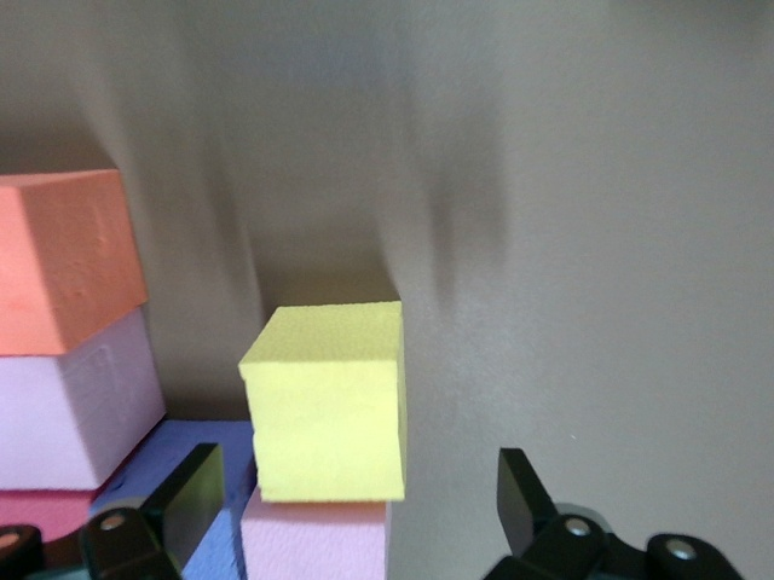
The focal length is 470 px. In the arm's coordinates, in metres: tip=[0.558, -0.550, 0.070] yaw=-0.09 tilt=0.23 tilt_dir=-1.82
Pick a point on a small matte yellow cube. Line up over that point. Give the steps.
Small matte yellow cube: pixel (327, 402)
Going straight down, the gripper lands at: (364, 450)
Error right in the picture ≈ -0.013 m
Error up in the picture ≈ 0.021 m
Picture right, in the arm's axes = (cos(yaw), sin(yaw)) = (cos(-0.09), sin(-0.09)) = (0.996, -0.090)
Picture up, in the arm's axes = (-sin(yaw), cos(yaw)) = (0.090, 0.996)
Move = error right × picture right + error up × picture up = -0.013 × (0.996, -0.090) + 0.021 × (0.090, 0.996) = (-0.011, 0.022) m
Target = tip + move = (0.558, -0.550) + (-0.011, 0.022) = (0.547, -0.528) m
Length of the move = √((-0.011)² + 0.022²) = 0.025 m
Lined up already (within 0.02 m)? 0.025 ≥ 0.02, so no
